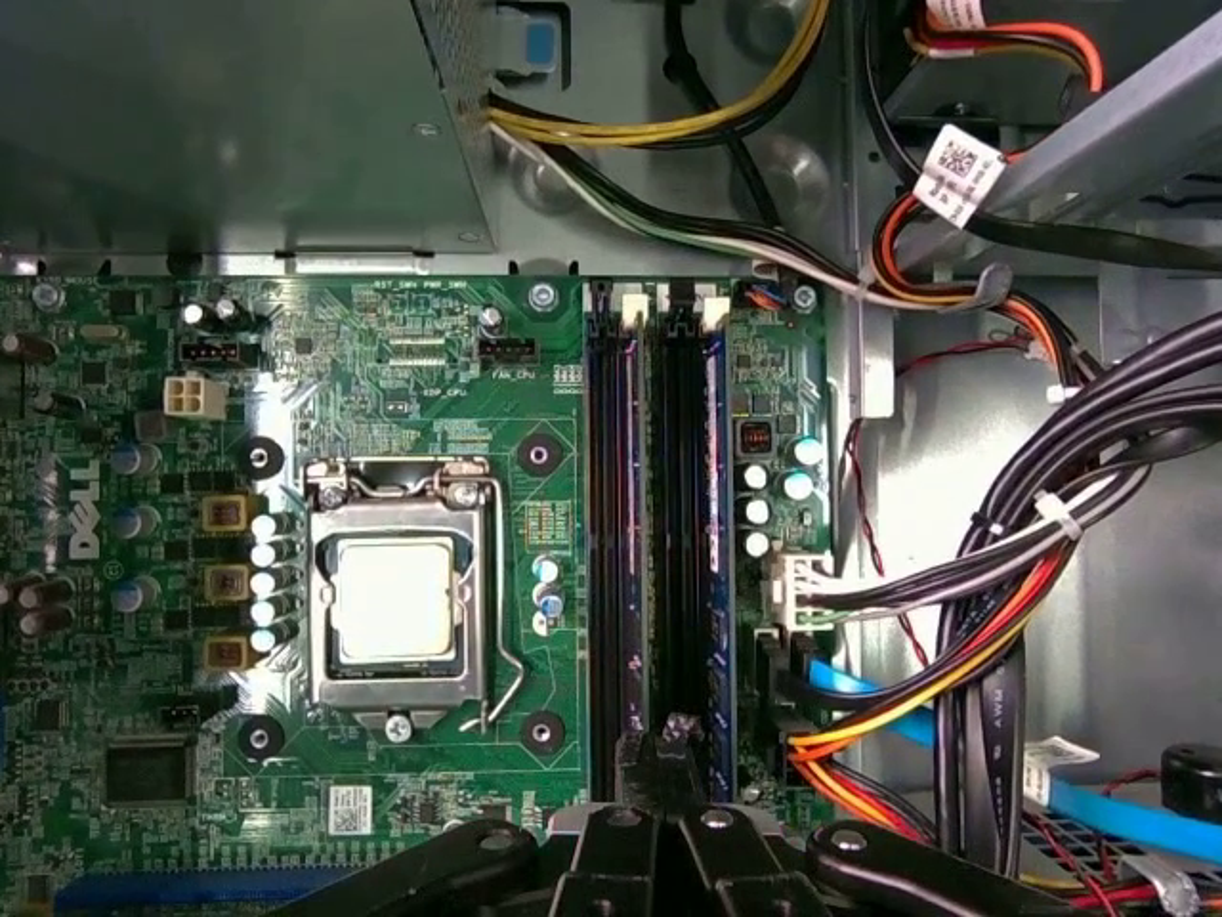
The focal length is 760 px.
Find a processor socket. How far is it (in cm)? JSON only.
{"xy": [392, 602], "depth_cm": 19.9}
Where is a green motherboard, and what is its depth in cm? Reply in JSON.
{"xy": [516, 383], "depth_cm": 20.8}
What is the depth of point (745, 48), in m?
0.225
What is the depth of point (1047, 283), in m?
0.235
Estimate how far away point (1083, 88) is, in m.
0.143
